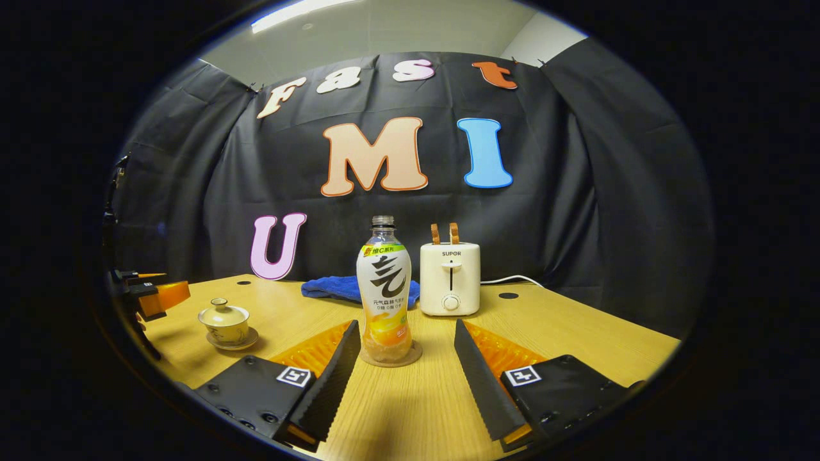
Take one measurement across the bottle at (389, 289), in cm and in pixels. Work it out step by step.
Actual span ≈ 5.7 cm
Endpoints: (359, 289), (409, 289)
Span in pixels = 409 - 359 = 50 px
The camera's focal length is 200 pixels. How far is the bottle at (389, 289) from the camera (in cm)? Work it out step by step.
Depth = focal length · actual span / span in pixels = 200 · 5.7 / 50 = 22.8 cm
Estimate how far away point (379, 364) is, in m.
0.228
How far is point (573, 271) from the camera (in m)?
0.563
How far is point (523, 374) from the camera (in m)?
0.061
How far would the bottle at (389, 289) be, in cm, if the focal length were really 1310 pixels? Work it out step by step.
Depth = focal length · actual span / span in pixels = 1310 · 5.7 / 50 = 149.3 cm
